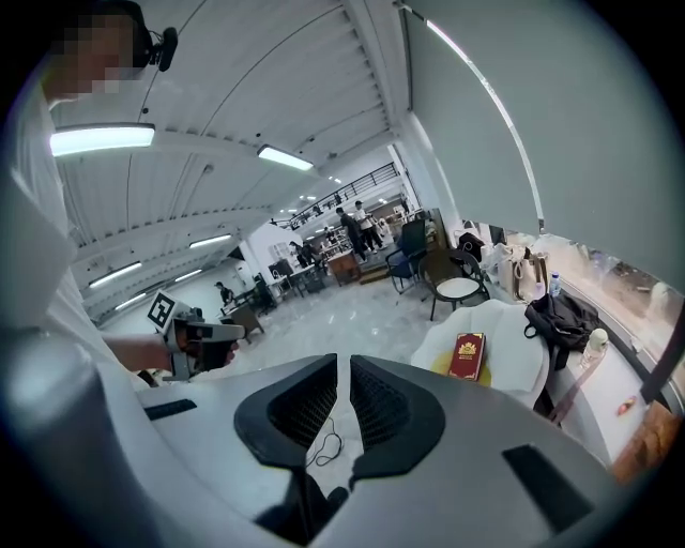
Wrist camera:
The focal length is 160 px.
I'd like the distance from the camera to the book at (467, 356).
723 mm.
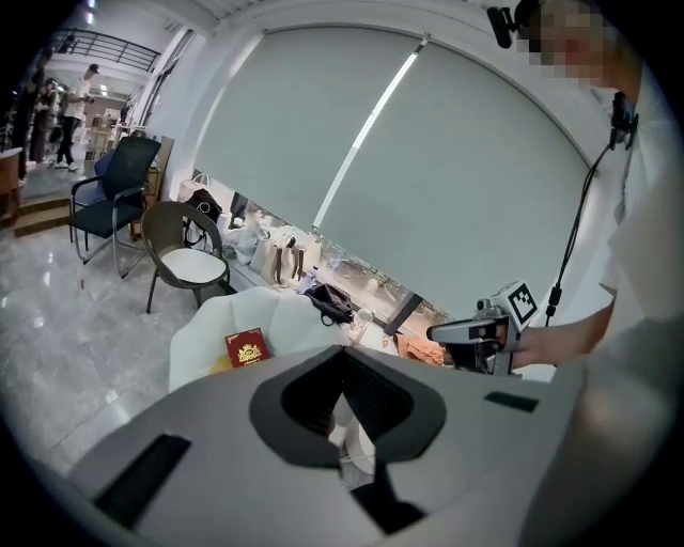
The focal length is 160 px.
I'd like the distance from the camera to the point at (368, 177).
875 mm.
